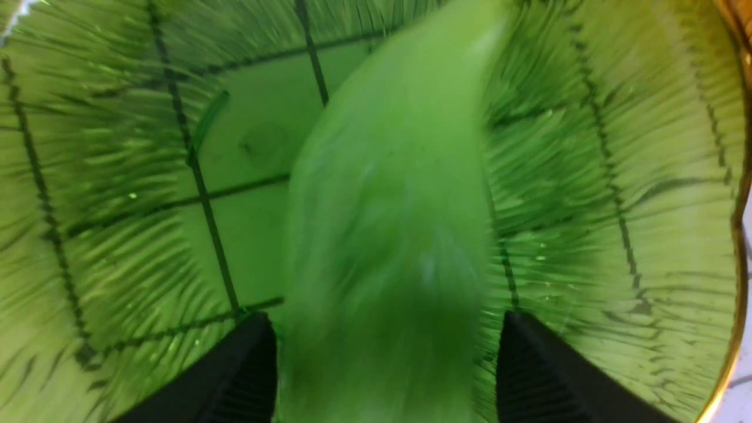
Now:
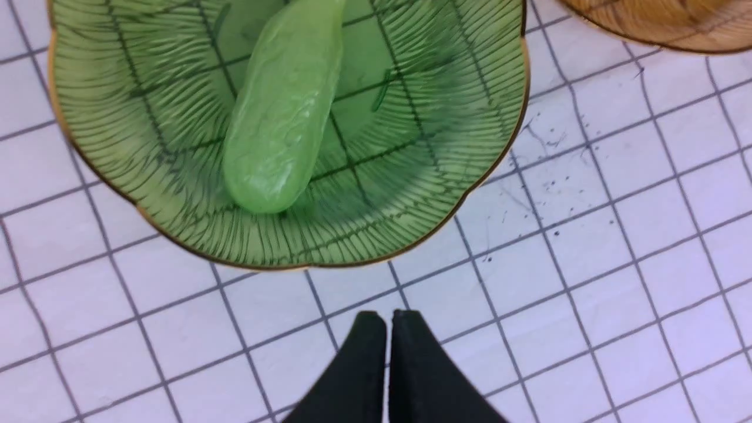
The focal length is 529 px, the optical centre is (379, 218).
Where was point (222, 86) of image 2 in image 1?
[201, 235]
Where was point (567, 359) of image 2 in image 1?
out of view
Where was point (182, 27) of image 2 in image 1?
[141, 130]
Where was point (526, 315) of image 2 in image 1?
out of view
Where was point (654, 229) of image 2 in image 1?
out of view
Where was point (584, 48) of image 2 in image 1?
out of view
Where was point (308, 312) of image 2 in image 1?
out of view
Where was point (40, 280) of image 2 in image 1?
out of view
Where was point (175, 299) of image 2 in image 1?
out of view
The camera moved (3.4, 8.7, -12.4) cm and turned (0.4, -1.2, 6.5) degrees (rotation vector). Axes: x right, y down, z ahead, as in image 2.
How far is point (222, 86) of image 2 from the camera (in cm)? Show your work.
Match in image 1: (201, 235)
Lens distortion: small
Corrected for the turn = (201, 235) rotated by (-0.4, 1.2, -6.5) degrees = (216, 258)
Disparity in y = 258 - 86 = 172 px
Pixels from centre = 258 - 218 = 40 px
Depth = (focal length * move down - pixels from centre * move ahead) / disparity = (529 * 8.7 - 40 * (-12.4)) / 172 = (4602.3 - (-496)) / 172 = 5098.3 / 172 = 29.6 cm
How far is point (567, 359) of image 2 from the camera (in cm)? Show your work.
Match in image 1: out of view, so can't triangulate
Depth by eye ≈ 32.8 cm
